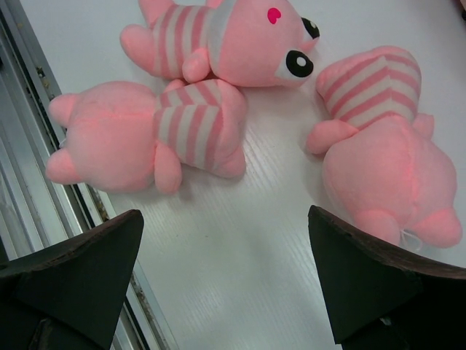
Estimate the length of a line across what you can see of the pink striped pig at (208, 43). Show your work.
Real span ≈ 19.9 cm
Edge pixels: (121, 43), (314, 43)
Span in the image = 314 − 121 = 193 px
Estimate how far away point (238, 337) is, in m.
0.284
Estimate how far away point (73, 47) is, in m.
0.369
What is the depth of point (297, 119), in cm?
32.3
